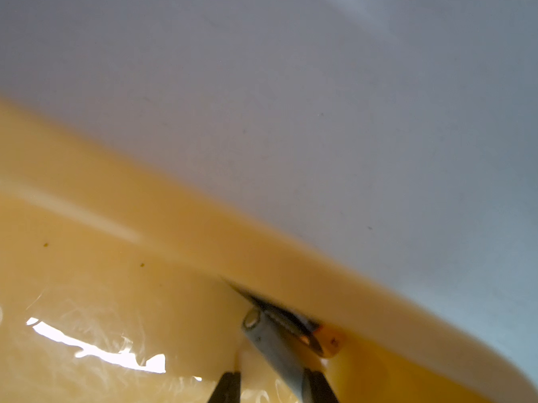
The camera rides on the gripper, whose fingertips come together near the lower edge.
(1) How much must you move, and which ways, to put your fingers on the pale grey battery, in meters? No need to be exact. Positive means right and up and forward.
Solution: (0.00, 0.02, 0.01)
